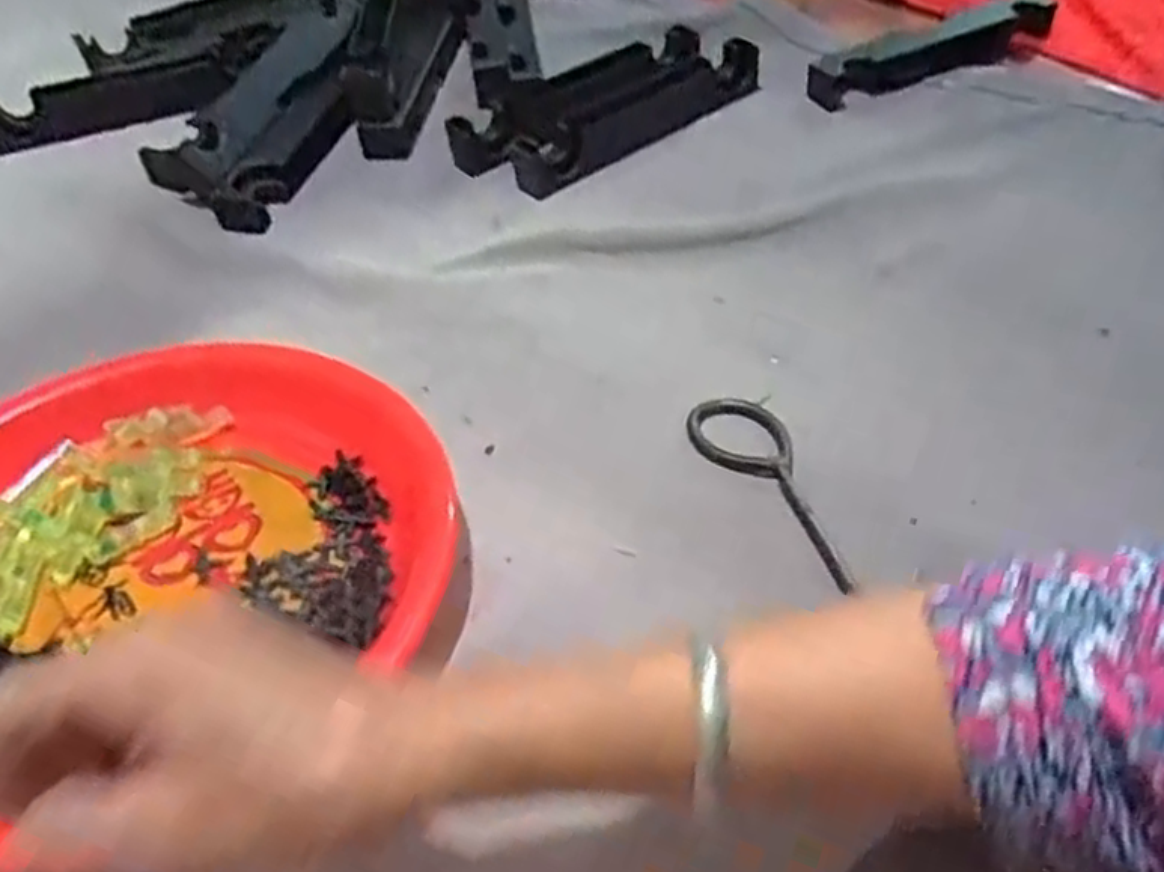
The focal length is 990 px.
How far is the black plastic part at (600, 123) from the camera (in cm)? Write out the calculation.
Edges: (470, 177), (742, 38)
Physical span ~ 20.0 cm
Span in the image = sqrt((742 - 470)**2 + (177 - 38)**2) = 305 px
Depth = focal length * physical span / span in the image = 990 * 20.0 / 305 = 64.9 cm
